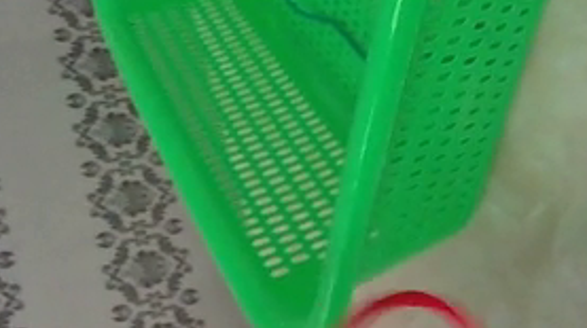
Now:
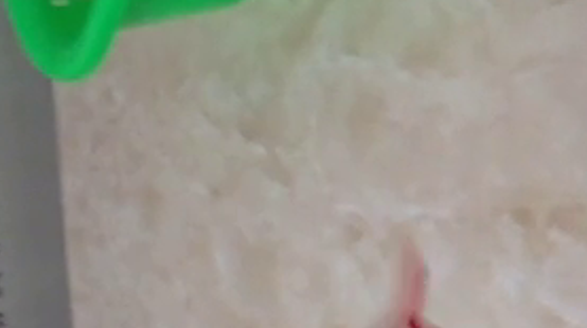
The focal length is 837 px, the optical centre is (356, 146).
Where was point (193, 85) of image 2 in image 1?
[425, 322]
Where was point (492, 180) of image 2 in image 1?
out of view
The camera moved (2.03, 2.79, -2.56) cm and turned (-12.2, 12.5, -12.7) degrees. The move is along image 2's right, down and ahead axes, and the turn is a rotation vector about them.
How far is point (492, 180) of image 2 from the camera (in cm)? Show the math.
Match in image 1: out of view, so can't triangulate
Estimated depth ~ 29.9 cm
